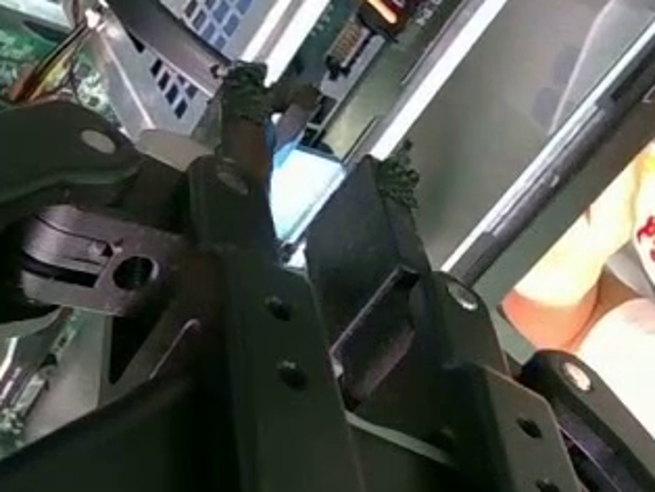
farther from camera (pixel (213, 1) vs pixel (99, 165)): pixel (213, 1)
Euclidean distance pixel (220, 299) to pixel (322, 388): 0.015 metres
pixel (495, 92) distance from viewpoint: 0.260 metres
